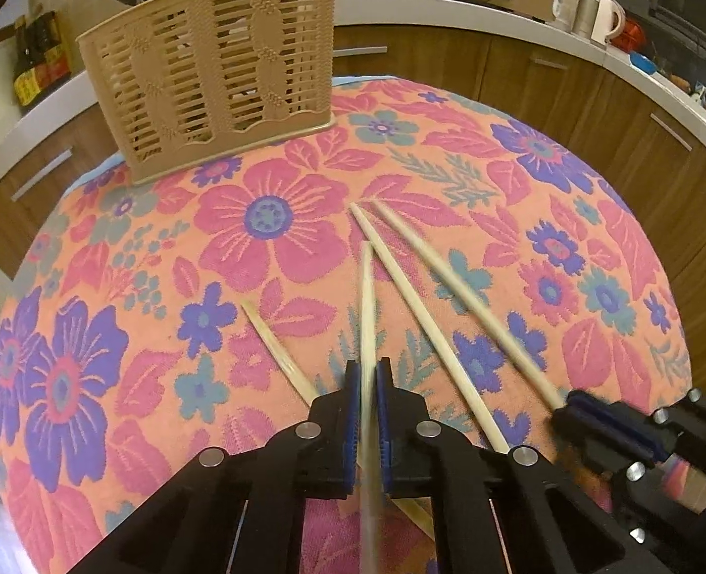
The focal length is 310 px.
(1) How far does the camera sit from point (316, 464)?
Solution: roughly 0.071 m
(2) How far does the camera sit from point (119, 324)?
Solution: roughly 0.141 m
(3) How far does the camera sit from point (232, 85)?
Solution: roughly 0.178 m
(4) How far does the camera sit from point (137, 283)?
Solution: roughly 0.156 m
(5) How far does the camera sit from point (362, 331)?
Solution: roughly 0.140 m
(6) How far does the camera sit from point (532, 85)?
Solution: roughly 0.519 m
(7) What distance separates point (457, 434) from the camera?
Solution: roughly 0.074 m
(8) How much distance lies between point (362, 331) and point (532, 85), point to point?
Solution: roughly 0.742 m
